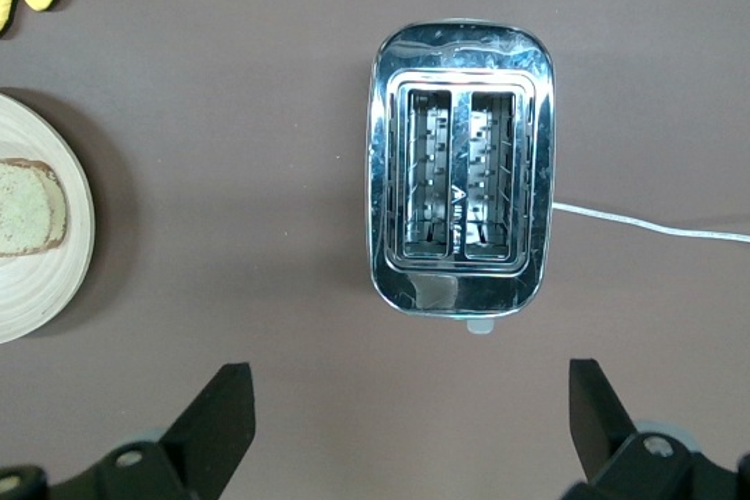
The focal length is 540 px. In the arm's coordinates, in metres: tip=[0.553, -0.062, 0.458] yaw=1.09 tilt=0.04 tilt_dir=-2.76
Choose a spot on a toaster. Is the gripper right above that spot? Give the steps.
Toaster: at (458, 189)
Spot straight below the gripper: (444, 205)
Offset right in the picture ≈ 0.013 m
Offset up in the picture ≈ 0.024 m
Picture right, in the arm's axes = (cos(yaw), sin(yaw)) = (cos(1.09), sin(1.09)) = (0.462, 0.887)
Picture up, in the arm's axes = (-sin(yaw), cos(yaw)) = (-0.887, 0.462)
Move = offset right · picture right + offset up · picture up = 0.013 · (0.462, 0.887) + 0.024 · (-0.887, 0.462) = (-0.015, 0.023) m
Goal = tip + move = (0.553, -0.062) + (-0.015, 0.023) = (0.538, -0.039) m
Distance to move = √((-0.015)² + 0.023²) = 0.027 m
Lined up (within 0.02 m)? 0.027 ≥ 0.02, so no
